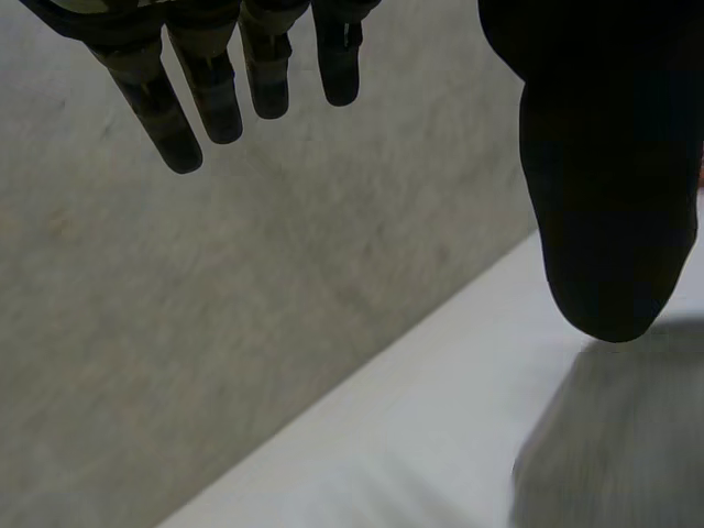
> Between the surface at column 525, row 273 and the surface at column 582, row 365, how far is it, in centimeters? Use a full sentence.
The distance of the surface at column 582, row 365 from the surface at column 525, row 273 is about 28.8 centimeters.
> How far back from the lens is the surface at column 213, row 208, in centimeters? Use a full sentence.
The surface at column 213, row 208 appears at a camera distance of 62.5 centimeters.
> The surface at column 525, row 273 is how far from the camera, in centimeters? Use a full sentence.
The distance from the camera to the surface at column 525, row 273 is 64.7 centimeters.
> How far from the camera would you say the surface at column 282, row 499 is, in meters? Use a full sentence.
Looking through the camera, the surface at column 282, row 499 is about 0.461 meters away.
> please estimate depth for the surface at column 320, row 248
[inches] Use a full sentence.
The z-distance from the camera to the surface at column 320, row 248 is 26.6 inches.
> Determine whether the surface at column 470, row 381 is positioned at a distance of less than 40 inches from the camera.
yes
